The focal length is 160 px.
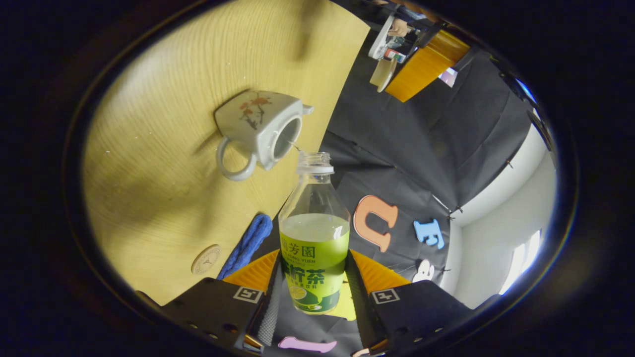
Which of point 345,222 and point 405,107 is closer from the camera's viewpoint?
point 345,222

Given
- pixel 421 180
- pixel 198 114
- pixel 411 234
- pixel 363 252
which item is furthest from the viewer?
pixel 421 180

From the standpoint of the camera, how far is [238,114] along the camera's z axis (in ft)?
0.290

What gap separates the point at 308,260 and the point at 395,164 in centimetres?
119.8

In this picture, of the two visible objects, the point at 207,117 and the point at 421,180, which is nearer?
the point at 207,117

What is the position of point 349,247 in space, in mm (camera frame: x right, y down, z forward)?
(148, 366, 718)

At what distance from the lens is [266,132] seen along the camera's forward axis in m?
0.089

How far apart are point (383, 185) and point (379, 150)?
0.286m

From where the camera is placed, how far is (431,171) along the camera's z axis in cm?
101.9

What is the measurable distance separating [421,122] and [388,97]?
0.267m

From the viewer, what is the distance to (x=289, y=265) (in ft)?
0.361

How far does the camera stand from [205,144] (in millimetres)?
105

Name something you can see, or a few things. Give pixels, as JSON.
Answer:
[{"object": "teapot lid", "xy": [382, 75]}, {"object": "round coaster", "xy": [205, 259]}, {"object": "green-labelled water bottle", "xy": [314, 248]}]

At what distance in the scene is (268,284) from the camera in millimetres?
76

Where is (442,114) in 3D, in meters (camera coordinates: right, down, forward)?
(0.831, -0.519, 0.727)

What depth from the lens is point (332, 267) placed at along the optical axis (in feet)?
0.349

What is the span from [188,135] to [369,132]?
3.481 ft

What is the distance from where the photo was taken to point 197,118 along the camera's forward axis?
0.265ft
